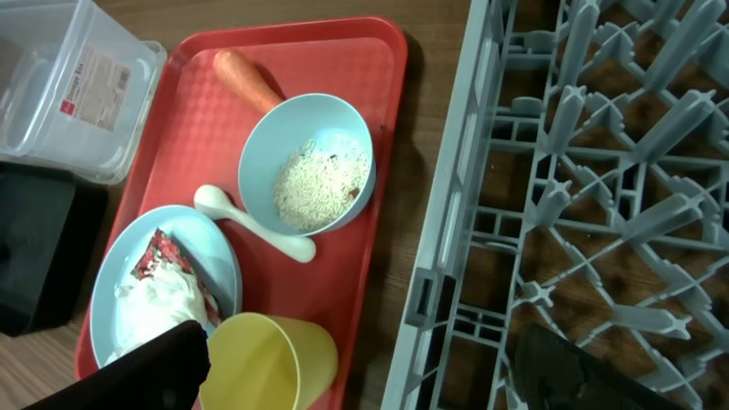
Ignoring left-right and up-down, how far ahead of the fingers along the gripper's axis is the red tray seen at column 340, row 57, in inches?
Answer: 12.4 in
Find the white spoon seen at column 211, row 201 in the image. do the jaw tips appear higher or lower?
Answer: Lower
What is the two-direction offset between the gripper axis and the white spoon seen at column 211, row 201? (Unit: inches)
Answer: Left 5.8 in / down 3.0 in
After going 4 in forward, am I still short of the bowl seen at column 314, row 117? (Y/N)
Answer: Y
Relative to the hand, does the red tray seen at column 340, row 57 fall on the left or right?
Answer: Left
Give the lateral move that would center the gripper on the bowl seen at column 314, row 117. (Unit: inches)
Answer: Left 1.6 in
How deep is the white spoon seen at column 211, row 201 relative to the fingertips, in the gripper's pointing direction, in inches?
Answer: 10.1 in
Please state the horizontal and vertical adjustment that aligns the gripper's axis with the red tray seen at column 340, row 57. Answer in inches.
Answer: Left 0.9 in / up 2.0 in
